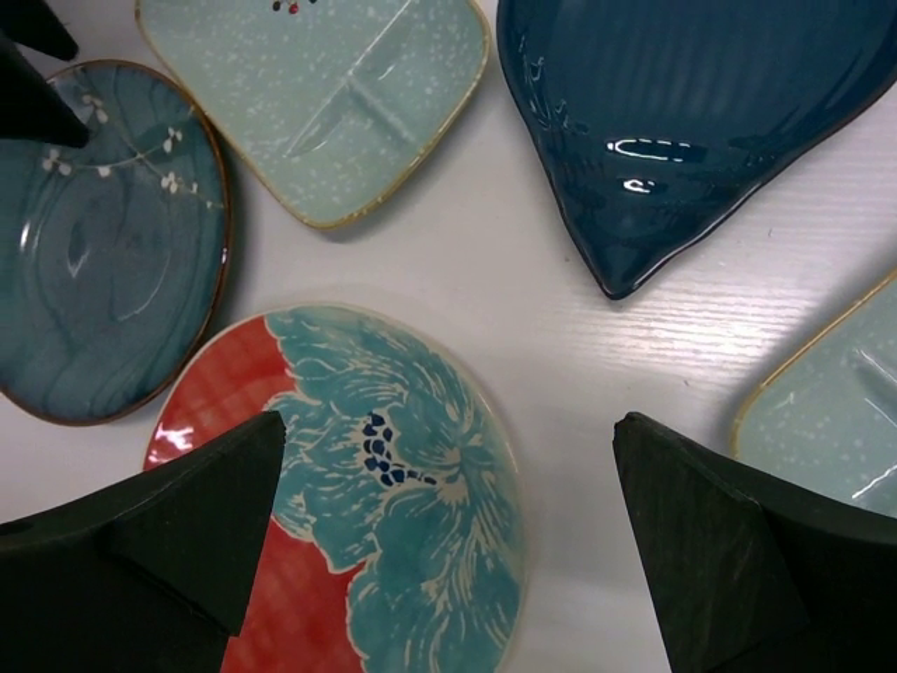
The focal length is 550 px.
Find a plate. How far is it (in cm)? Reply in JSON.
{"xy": [117, 225], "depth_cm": 34.1}
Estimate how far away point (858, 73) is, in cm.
20.2
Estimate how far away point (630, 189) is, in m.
0.234
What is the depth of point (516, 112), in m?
0.268
